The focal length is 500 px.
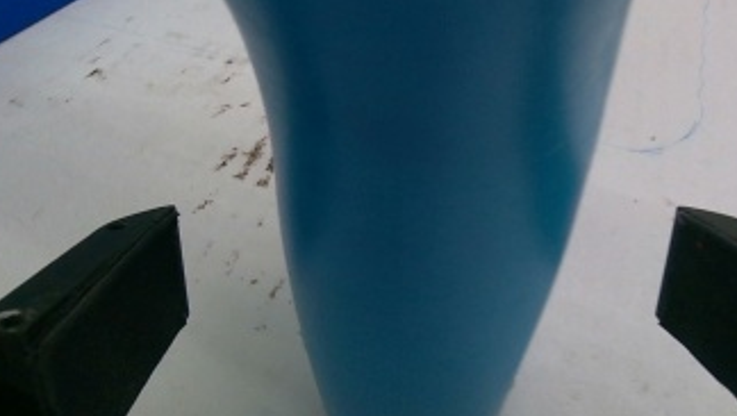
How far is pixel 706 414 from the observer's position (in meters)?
0.139

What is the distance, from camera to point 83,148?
23.2 cm

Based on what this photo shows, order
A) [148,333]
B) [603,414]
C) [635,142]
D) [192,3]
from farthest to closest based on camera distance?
[192,3] → [635,142] → [603,414] → [148,333]

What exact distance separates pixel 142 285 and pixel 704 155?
0.707ft

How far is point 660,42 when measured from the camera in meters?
0.253

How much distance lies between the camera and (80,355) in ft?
0.208

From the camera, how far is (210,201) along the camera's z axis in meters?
0.205

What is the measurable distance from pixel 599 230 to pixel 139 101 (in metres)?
0.224

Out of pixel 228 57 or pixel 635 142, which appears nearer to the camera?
pixel 635 142

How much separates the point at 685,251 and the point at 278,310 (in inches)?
4.88

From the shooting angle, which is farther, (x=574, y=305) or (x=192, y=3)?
(x=192, y=3)

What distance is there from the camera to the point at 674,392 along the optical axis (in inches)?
5.63

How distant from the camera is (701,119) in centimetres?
21.4

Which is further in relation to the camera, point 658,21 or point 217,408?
point 658,21

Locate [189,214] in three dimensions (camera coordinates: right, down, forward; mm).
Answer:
(-72, 3, 201)

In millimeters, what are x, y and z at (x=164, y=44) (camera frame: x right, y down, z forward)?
(-119, -96, 287)

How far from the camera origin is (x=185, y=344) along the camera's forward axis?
0.165m

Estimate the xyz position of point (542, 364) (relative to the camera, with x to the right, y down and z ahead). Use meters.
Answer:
(0.053, 0.048, 0.152)

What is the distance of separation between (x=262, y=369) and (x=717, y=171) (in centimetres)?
18.9

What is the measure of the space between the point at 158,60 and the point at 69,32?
0.255 feet

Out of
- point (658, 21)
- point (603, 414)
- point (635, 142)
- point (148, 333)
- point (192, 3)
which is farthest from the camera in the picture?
point (192, 3)

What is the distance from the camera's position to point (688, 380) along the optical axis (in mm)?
145

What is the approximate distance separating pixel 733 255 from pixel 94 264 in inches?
3.78
